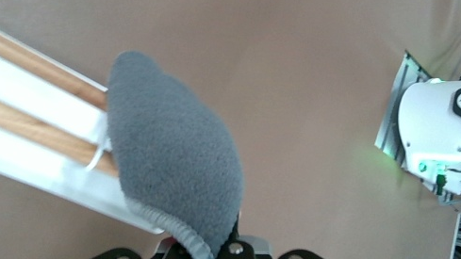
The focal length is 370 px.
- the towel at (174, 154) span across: 5 cm
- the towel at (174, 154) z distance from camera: 14 cm
